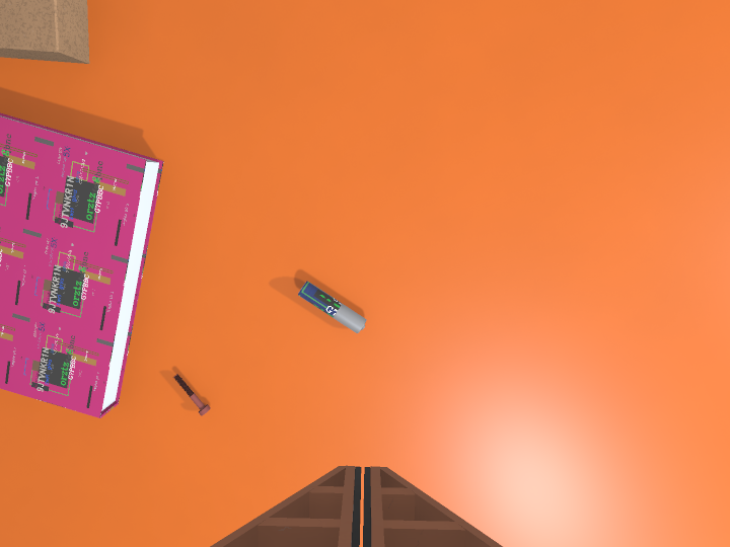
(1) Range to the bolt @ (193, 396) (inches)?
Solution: 11.8 inches
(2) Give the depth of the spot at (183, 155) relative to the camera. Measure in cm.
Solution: 27.3 centimeters
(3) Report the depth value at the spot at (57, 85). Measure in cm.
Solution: 27.0 centimeters
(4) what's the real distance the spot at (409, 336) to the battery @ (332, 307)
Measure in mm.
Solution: 53 millimeters
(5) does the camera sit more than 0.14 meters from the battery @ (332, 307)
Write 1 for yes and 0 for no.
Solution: 1
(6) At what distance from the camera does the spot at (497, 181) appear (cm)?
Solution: 26.4 centimeters
